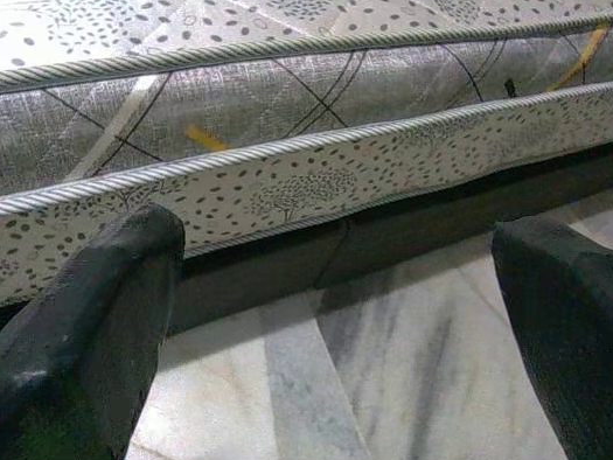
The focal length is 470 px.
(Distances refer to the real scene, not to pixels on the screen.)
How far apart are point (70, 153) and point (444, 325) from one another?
617mm

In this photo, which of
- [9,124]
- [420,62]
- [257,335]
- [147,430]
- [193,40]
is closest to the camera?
[9,124]

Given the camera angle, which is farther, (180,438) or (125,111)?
(180,438)

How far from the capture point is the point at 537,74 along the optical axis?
1.459 ft

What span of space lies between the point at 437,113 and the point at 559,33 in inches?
5.84

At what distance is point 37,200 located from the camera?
29.0 cm

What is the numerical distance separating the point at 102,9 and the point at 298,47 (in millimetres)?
133

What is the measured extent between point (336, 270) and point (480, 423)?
299 millimetres

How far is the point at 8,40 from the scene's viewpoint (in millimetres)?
273

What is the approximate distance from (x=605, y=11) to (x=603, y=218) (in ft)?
1.846

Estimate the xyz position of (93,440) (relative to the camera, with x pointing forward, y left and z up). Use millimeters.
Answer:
(64, 28, -28)

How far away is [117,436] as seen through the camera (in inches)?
2.82

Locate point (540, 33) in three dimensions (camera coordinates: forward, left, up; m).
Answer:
(0.424, -0.211, 0.178)

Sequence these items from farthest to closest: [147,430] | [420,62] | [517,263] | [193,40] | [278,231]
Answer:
[147,430] > [278,231] > [420,62] > [193,40] > [517,263]

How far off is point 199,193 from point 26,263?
0.437 feet

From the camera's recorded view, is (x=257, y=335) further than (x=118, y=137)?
Yes

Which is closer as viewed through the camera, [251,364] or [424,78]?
[424,78]

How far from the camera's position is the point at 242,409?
613 millimetres

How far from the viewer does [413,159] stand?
1.518 ft

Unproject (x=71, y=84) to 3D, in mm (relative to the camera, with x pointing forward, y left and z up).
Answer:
(271, 137, 85)

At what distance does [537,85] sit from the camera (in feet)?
1.498

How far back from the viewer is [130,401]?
0.075 metres

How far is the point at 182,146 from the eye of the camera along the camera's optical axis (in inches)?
12.50
